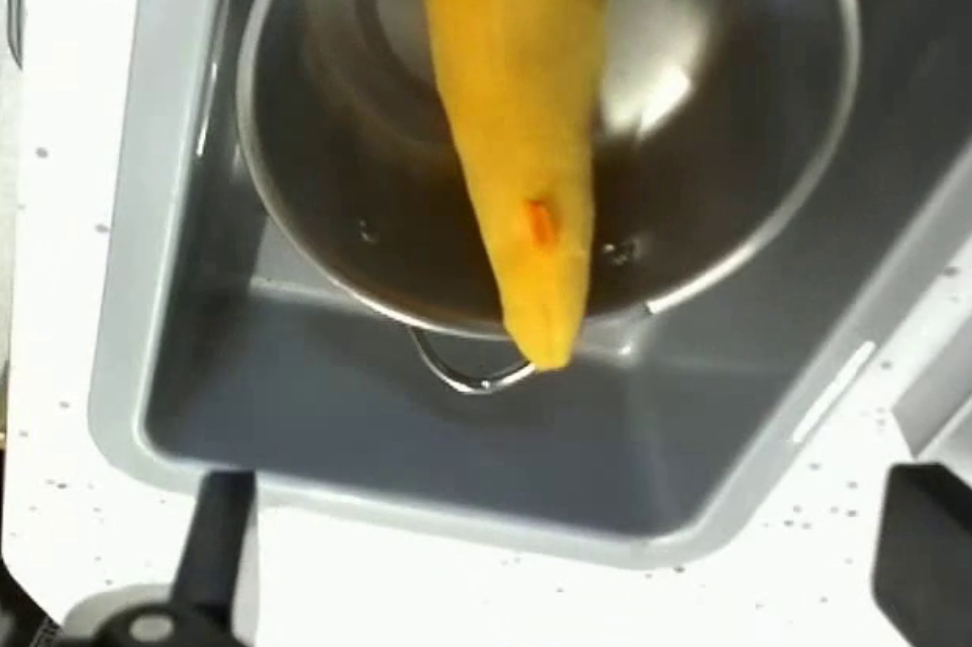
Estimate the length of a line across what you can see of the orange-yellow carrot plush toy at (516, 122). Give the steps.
Physical span ~ 3.3 cm
Endpoints: (447, 122), (596, 122)
Apparent span = 596 - 447 = 149 px
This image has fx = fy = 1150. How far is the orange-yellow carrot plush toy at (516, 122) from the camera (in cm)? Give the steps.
Distance from the camera = focal length * physical span / apparent span = 1150 * 3.3 / 149 = 25.5 cm
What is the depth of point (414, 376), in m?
0.351
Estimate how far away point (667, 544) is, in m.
0.350
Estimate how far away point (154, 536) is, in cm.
35.0
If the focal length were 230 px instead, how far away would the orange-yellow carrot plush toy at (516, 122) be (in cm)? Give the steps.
Distance from the camera = focal length * physical span / apparent span = 230 * 3.3 / 149 = 5.1 cm
